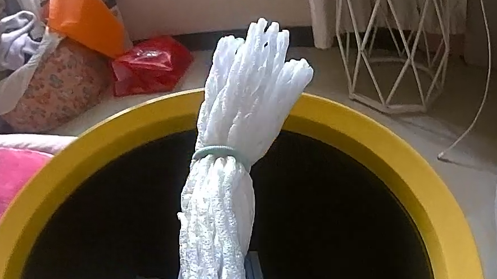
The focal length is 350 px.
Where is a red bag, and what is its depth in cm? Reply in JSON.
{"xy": [155, 63], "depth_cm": 135.4}
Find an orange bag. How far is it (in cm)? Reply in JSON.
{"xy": [77, 12], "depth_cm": 124.3}
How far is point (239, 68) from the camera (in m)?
0.147
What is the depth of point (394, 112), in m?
0.916
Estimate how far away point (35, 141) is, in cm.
36.0
